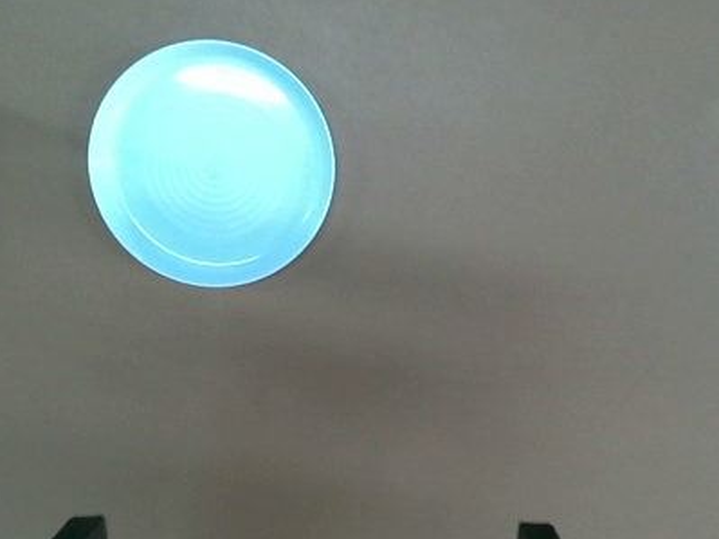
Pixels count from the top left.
The true width of the light-blue plate is 18.6 cm.
The light-blue plate appears at a camera distance of 53.9 cm.
